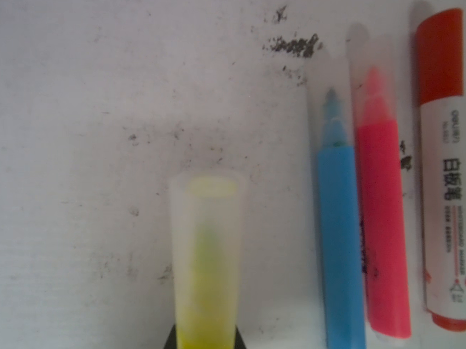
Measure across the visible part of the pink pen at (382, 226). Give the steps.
True size ≈ 13.6 cm
Edges: (370, 40), (390, 342)
Size in pixels = √((390 - 370)² + (342 - 40)²) = 303 px
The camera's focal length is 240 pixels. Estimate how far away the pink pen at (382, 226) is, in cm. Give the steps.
Depth = focal length × true size / size in pixels = 240 × 13.6 / 303 = 10.8 cm
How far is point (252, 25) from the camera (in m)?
0.107
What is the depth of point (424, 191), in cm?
12.1
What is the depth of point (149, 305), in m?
0.100
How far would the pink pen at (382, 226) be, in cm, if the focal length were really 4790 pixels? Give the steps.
Depth = focal length × true size / size in pixels = 4790 × 13.6 / 303 = 215.0 cm
